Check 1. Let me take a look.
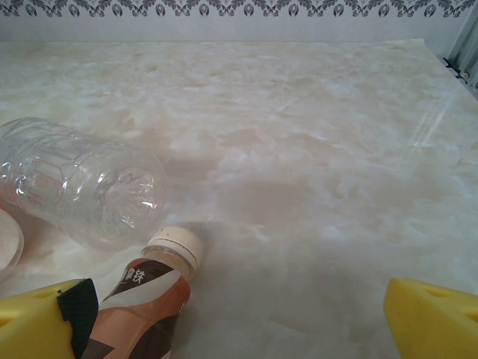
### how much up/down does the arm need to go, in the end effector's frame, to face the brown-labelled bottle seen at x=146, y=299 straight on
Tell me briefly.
34 mm down in the wrist view.

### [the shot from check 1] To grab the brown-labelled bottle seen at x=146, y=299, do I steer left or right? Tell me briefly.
Left!

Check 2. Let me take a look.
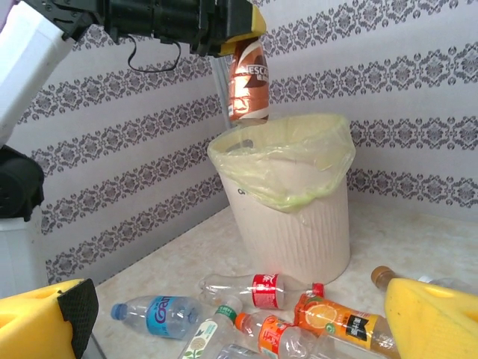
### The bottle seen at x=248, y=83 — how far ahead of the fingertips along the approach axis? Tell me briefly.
351 mm from the fingertips.

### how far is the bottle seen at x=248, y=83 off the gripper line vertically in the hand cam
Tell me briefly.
Approximately 20 mm up.

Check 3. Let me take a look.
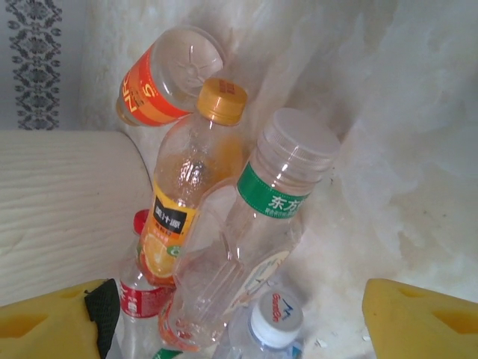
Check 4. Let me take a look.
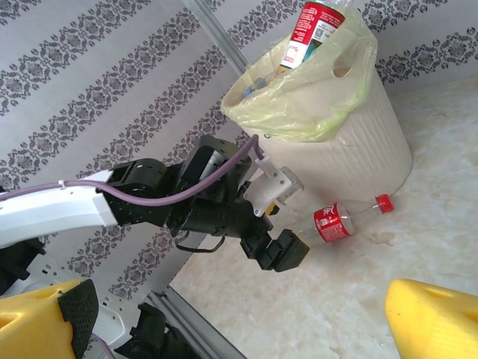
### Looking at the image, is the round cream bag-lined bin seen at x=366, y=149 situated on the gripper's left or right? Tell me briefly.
Right, that's it.

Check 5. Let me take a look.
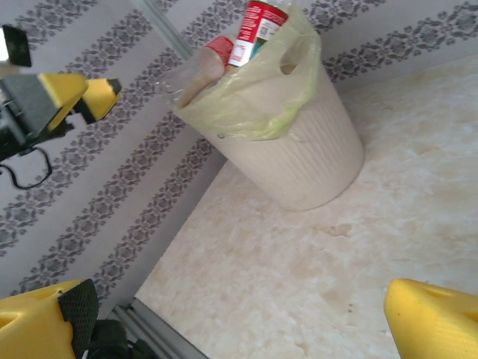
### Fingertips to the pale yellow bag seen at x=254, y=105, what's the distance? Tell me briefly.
357 mm away.

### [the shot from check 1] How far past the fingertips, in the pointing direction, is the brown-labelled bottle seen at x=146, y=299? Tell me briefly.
29 mm.

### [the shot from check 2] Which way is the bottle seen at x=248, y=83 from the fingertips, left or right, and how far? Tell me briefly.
Close to 13 mm to the right.

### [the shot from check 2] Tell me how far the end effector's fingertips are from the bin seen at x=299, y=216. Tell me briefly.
About 419 mm from the bin seen at x=299, y=216.

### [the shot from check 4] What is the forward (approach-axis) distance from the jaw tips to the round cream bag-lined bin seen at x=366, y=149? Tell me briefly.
I'd say 379 mm.

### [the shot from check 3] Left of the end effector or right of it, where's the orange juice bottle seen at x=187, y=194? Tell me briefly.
Left for the orange juice bottle seen at x=187, y=194.

